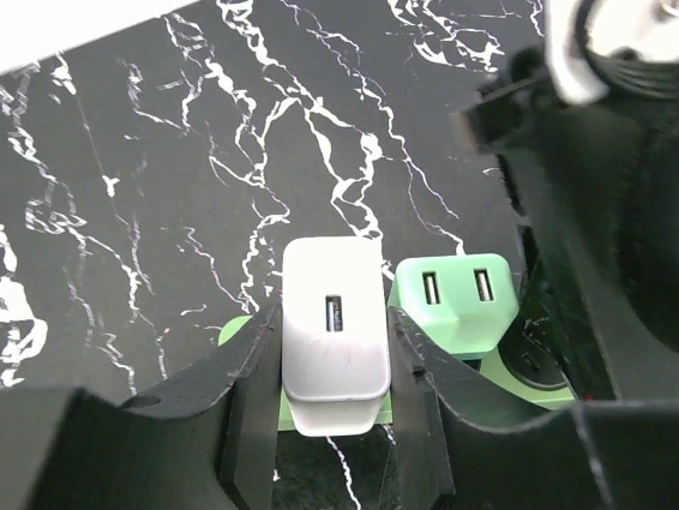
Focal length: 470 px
point column 640, row 351 depth from viewpoint:
4 inches
estimated depth of the white boxy plug at column 334, row 312:
5 inches
depth reading for point column 113, row 319:
10 inches
point column 146, row 1 depth value:
14 inches
line length the white boxy plug at column 334, row 312 to point column 113, row 319:
6 inches
point-to-point distance point column 146, row 1–point column 402, row 174:
9 inches
point column 576, row 82 distance from viewpoint:
3 inches
